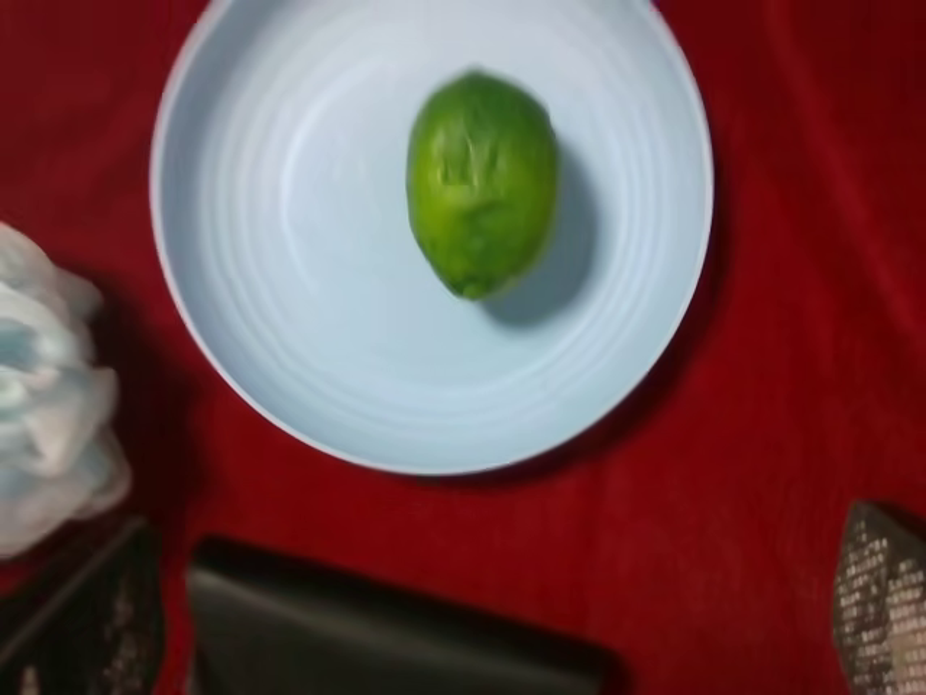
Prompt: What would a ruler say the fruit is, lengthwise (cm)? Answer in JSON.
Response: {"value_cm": 8.6}

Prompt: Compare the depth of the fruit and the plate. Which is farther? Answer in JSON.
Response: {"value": "plate"}

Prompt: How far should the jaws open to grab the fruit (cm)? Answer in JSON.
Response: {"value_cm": 5.7}

